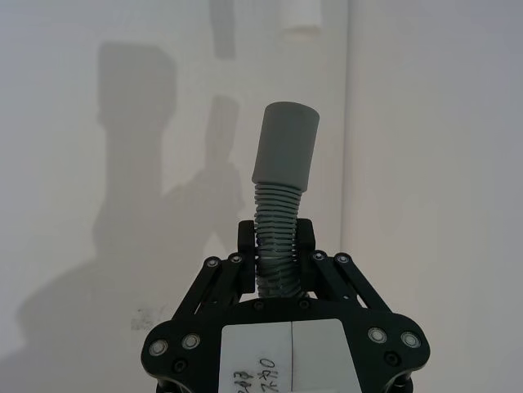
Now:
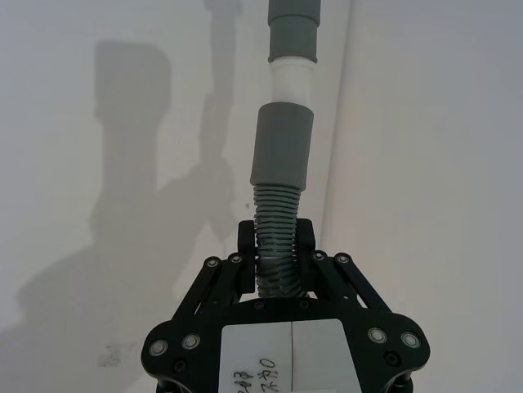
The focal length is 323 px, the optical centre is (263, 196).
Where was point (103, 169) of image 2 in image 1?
[105, 129]
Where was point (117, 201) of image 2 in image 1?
[125, 162]
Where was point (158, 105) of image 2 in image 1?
[154, 57]
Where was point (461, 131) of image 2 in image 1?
[480, 57]
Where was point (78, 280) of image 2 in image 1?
[97, 246]
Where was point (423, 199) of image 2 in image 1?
[445, 136]
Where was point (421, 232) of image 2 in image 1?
[445, 171]
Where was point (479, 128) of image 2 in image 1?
[500, 50]
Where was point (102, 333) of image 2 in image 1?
[130, 299]
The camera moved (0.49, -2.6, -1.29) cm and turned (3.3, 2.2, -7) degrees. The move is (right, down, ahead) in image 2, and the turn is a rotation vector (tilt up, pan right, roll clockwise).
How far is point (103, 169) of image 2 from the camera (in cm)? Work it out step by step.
In image 1: (105, 129)
Lens distortion: small
Without the rotation = (105, 129) rotated by (-3.3, -2.2, 7) degrees = (100, 128)
Disparity in y = 128 − 169 = -41 px
Pixels from centre = 128 − 196 = -68 px
Depth = (focal length × move down − pixels from centre × move ahead) / disparity = (323 × (-2.6) − (-68) × (-1.29)) / (-41) = (-839.8 − 87.72) / (-41) = -927.52 / (-41) = 22.6 cm
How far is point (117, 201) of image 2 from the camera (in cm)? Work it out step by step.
In image 1: (125, 162)
Lens distortion: small
Without the rotation = (125, 162) rotated by (-3.3, -2.2, 7) degrees = (115, 163)
Disparity in y = 163 − 201 = -38 px
Pixels from centre = 163 − 196 = -33 px
Depth = (focal length × move down − pixels from centre × move ahead) / disparity = (323 × (-2.6) − (-33) × (-1.29)) / (-38) = (-839.8 − 42.57) / (-38) = -882.37 / (-38) = 23.2 cm
